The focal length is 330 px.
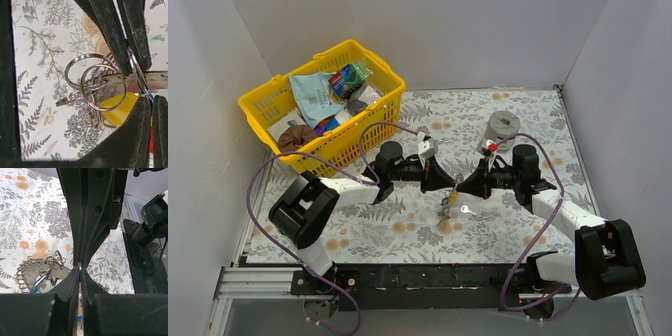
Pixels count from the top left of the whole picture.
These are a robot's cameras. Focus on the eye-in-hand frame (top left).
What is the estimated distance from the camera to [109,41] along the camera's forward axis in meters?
0.129

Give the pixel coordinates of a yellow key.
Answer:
[117,109]

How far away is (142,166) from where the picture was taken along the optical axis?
0.076 meters

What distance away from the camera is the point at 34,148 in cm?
34.8

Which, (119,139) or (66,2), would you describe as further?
(66,2)

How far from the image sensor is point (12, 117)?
382 mm

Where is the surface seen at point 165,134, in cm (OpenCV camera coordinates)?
(2.4, 1.5, 9.5)

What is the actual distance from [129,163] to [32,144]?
11.11 inches

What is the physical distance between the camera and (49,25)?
401mm

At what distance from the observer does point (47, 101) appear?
360 millimetres

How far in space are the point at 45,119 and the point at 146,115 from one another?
0.245 m

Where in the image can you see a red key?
[151, 146]

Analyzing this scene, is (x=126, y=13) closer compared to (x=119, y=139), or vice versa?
(x=119, y=139)

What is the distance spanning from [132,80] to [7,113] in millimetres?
269

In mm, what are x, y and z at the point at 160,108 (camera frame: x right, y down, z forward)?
(28, 9, 122)

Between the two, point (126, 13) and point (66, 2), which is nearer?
point (126, 13)

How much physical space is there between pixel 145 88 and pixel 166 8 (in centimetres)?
20.0

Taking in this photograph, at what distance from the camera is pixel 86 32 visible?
1.194ft

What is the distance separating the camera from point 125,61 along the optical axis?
132 mm
